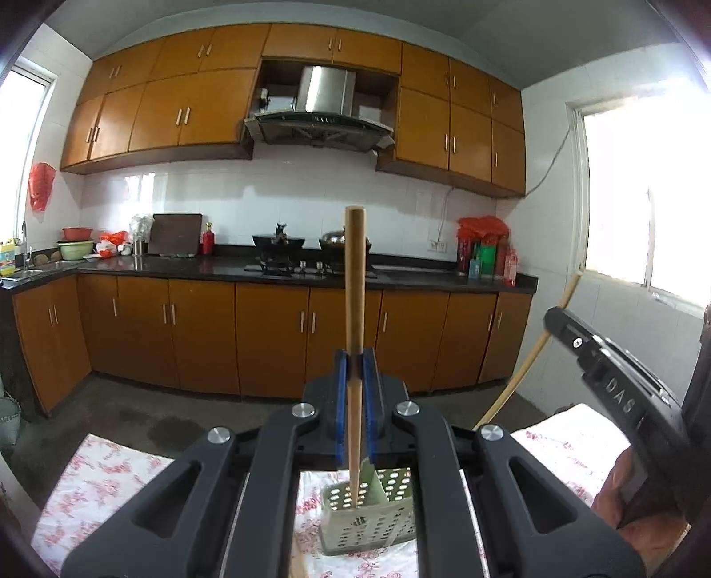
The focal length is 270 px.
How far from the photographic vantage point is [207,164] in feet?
5.04

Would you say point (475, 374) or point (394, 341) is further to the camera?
point (475, 374)

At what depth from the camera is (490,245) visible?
5.956 feet

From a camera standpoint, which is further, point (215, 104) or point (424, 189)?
point (424, 189)

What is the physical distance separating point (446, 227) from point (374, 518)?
2.03m

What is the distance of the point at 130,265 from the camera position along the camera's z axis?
3.878ft

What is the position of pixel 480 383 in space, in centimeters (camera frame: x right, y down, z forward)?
(94.9, 69.7, 181.9)

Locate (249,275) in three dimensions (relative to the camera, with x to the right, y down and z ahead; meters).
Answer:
(-0.501, -0.069, 1.239)

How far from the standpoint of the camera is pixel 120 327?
1.11 metres

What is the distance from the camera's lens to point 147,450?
815 mm

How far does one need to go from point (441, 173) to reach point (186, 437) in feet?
6.91

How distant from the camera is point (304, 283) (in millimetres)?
1292

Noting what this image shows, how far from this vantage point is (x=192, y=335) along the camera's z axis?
122.1 centimetres

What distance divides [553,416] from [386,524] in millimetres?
568

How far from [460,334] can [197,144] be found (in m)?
1.91

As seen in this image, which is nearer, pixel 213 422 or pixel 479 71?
pixel 213 422

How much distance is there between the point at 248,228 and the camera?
5.543 feet
